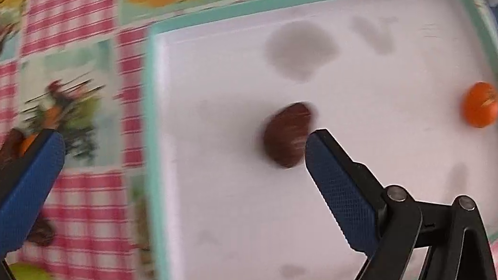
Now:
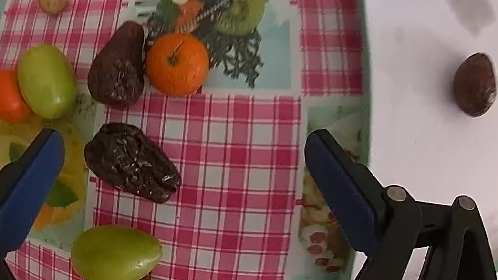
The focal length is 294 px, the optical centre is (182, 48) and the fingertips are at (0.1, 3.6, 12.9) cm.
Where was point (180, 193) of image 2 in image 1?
[58, 241]
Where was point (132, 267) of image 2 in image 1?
out of view
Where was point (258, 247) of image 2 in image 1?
[114, 279]
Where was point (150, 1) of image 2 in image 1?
[30, 110]
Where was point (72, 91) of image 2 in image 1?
out of view
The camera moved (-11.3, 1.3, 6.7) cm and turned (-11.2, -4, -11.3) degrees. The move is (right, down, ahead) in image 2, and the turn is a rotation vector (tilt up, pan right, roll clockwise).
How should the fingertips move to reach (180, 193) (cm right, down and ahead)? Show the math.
In image 1: (58, 241)
Lens distortion: too large to triangulate
Estimated depth ≈ 15.8 cm
Right of the camera ≈ -0.1 cm
Down from the camera ≈ 8.5 cm
From the fingertips = (right, down, depth) - fingertips = (-0.1, 8.5, 15.8) - (0.1, 3.6, 12.9) = (-0.2, 4.9, 2.9) cm
Would the fingertips close on that exact spot? no
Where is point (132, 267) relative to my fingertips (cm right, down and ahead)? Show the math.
In image 1: out of view, so can't triangulate
Estimated depth ≈ 12.1 cm
Right of the camera ≈ -2.6 cm
Down from the camera ≈ 11.5 cm
From the fingertips = (right, down, depth) - fingertips = (-2.6, 11.5, 12.1) - (0.1, 3.6, 12.9) = (-2.7, 7.9, -0.8) cm
Would the fingertips close on that exact spot? no
